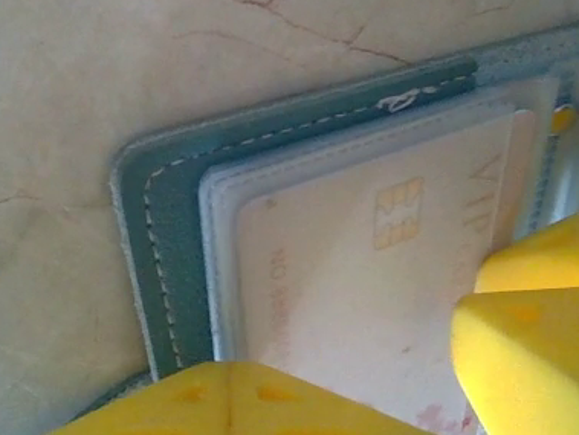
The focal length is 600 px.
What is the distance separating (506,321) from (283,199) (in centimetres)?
3.8

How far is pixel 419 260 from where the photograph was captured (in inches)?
4.00

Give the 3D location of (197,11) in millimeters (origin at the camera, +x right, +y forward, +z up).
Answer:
(-11, 70, 25)

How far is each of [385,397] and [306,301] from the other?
35 mm

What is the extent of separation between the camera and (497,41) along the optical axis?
0.321 feet

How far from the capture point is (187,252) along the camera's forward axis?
0.083 metres

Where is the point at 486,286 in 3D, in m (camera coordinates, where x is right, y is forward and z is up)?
(0.035, 0.113, -0.012)

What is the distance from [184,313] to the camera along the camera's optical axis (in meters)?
0.088

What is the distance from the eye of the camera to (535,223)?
0.118 m

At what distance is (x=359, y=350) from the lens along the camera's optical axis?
0.105 metres

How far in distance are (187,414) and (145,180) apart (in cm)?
3.0

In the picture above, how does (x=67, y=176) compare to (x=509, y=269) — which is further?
(x=509, y=269)

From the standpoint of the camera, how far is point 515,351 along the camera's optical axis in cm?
8.7

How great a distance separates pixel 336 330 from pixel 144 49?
0.180 ft

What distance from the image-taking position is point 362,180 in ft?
0.284

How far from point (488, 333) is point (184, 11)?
6.4cm

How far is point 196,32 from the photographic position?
72 mm

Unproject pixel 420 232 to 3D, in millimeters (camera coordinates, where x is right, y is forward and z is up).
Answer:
(21, 98, -2)

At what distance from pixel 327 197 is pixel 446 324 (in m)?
0.044

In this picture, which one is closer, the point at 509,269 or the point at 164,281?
the point at 164,281
